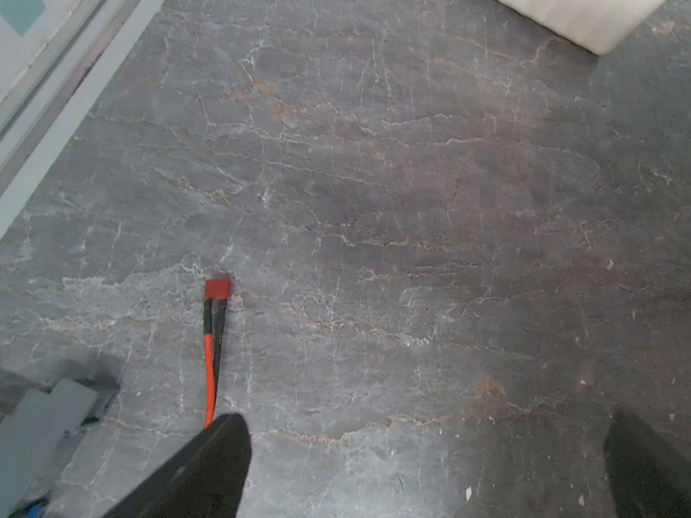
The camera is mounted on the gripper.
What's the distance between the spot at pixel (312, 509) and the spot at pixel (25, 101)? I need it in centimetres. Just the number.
32.7

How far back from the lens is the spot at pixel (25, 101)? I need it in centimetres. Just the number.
31.8

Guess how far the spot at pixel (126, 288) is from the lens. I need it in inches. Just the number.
10.0

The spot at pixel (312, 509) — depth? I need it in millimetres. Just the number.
234

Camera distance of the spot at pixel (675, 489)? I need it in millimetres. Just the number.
64

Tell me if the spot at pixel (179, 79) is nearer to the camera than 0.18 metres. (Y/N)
N.

